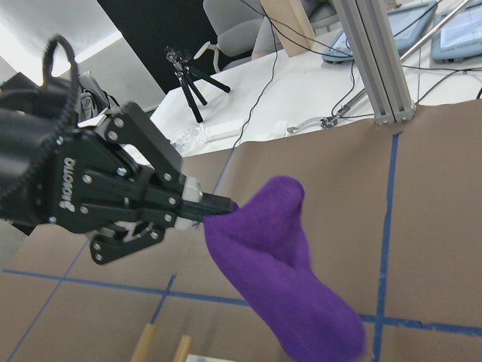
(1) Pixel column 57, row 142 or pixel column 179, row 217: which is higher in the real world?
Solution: Pixel column 57, row 142.
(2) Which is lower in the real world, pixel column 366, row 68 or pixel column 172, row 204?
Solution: Pixel column 366, row 68.
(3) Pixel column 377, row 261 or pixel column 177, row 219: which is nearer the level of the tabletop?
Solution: Pixel column 377, row 261.
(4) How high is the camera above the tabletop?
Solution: Roughly 45.9 centimeters.
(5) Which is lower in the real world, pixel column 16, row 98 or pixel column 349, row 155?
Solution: Pixel column 349, row 155.
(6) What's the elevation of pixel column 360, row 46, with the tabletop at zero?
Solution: Roughly 17.7 centimeters.
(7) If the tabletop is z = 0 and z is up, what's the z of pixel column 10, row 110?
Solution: Roughly 43.2 centimeters.
